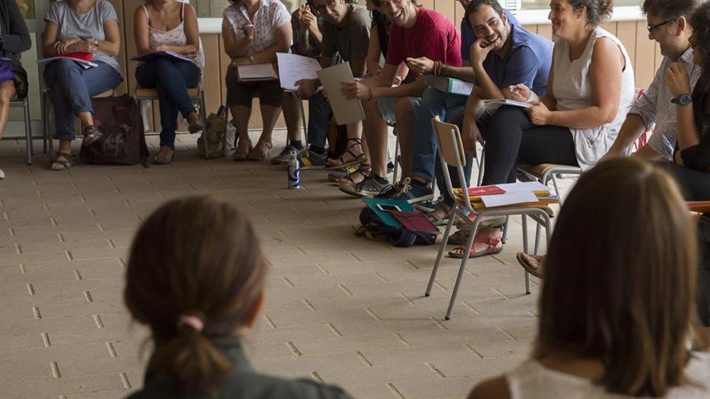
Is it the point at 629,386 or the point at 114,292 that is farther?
the point at 114,292

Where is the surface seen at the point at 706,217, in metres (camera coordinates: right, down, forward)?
(1.00, 0.05, 2.74)

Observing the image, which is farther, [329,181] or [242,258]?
[329,181]

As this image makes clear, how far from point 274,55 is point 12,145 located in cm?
214

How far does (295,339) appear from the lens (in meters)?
3.25

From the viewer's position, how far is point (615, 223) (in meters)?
1.13

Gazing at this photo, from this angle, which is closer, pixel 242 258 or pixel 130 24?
pixel 242 258

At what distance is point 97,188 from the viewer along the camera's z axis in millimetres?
5608

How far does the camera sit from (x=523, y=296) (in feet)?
12.0

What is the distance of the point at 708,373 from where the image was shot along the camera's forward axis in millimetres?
1214

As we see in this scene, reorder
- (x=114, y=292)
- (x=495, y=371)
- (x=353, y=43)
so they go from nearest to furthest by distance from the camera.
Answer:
1. (x=495, y=371)
2. (x=114, y=292)
3. (x=353, y=43)

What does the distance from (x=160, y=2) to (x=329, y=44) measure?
1.33 meters

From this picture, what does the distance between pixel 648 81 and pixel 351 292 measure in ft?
17.5

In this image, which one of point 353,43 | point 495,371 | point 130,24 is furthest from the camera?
point 130,24

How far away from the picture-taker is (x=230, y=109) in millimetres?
6488

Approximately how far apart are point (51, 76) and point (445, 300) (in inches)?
144

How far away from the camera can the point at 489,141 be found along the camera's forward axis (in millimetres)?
4191

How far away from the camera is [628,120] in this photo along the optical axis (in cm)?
386

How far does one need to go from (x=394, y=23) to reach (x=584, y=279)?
4.05 metres

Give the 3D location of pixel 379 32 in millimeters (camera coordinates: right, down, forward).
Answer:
(134, -930, 5377)

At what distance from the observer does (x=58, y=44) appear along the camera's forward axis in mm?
6266

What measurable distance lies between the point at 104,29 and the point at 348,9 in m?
1.79

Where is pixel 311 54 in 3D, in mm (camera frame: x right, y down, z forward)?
(-283, -938, 6251)
